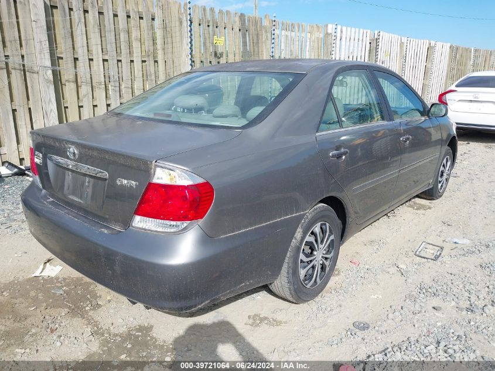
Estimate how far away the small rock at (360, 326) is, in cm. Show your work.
Edge pixels: (352, 324), (370, 326)
Actual span ≈ 11.9 cm
Span in the image = √((370 − 352)² + (326 − 324)²) = 18 px
Focal length ≈ 400 px
Depth = focal length × actual span / span in the image = 400 × 11.9 / 18 = 264.4 cm
